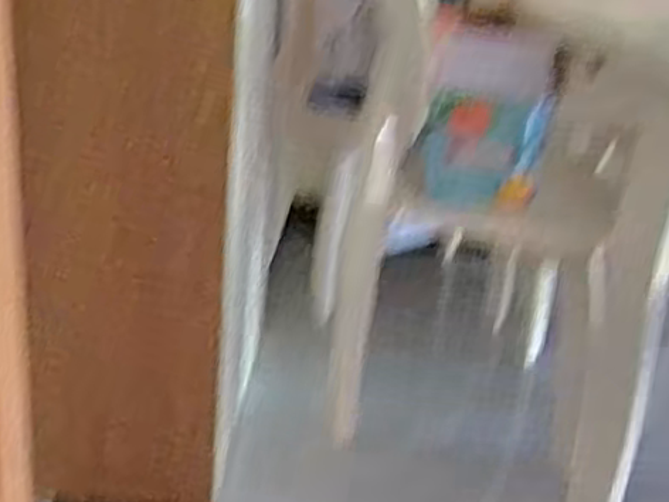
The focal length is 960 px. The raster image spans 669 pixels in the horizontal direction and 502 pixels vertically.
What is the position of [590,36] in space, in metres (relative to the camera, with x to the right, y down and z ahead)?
(0.363, -0.304, 1.353)

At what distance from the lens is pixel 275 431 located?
1658 millimetres

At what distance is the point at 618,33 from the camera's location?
52.03 inches

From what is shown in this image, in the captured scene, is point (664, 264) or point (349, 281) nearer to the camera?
point (664, 264)

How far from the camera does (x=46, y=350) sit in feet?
3.755

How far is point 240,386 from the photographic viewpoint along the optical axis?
1737mm

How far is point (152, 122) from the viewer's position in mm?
1123

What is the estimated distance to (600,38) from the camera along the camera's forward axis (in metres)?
1.346

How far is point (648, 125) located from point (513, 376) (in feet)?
2.684

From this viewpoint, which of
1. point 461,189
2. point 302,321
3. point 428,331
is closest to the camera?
point 461,189

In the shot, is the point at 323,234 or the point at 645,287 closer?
the point at 645,287

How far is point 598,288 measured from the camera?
1.439 m

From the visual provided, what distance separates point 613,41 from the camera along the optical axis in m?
1.333

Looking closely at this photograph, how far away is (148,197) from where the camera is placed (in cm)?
115.2

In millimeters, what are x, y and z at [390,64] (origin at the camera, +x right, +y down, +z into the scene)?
(89, -296, 1520)

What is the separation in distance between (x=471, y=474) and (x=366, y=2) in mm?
986

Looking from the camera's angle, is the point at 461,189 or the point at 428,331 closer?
the point at 461,189

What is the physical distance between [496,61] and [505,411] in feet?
2.861

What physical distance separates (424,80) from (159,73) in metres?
0.487

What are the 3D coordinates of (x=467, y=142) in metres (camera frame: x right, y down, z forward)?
(0.203, -0.166, 1.464)

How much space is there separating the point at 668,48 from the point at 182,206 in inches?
26.48

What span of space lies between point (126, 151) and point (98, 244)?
0.387ft

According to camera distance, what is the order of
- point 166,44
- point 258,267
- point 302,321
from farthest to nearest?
point 302,321, point 258,267, point 166,44
